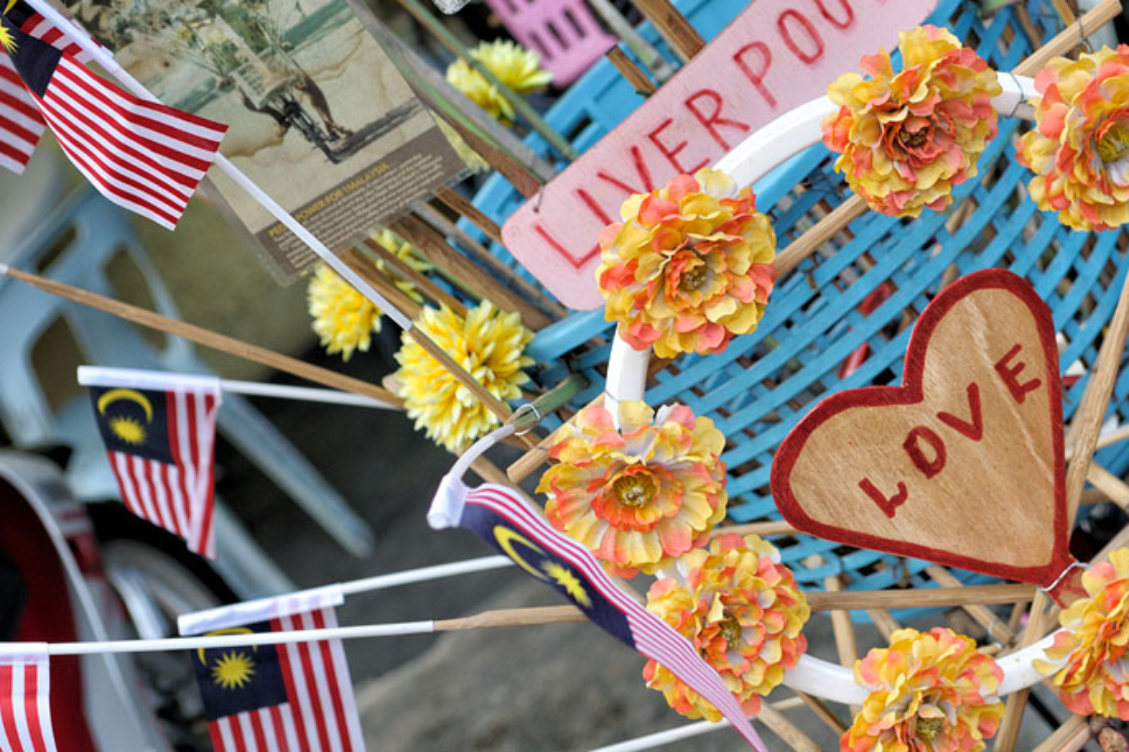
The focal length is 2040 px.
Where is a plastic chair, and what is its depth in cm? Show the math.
Location: (127, 348)
Edge pixels: (9, 259), (364, 553)
Size in pixels = sqrt((364 - 9)^2 + (553 - 259)^2) = 461 px
Real size: about 46.8 cm
Depth = focal length * real size / size in pixels = 2040 * 46.8 / 461 = 207.1 cm
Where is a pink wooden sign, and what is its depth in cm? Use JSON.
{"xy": [734, 88], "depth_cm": 107.6}
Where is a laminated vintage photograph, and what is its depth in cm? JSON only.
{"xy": [265, 66], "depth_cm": 107.4}
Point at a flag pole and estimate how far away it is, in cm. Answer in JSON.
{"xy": [241, 181], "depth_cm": 105.1}
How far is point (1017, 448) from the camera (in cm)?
101.5
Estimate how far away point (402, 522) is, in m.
2.325
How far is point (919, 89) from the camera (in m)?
0.978
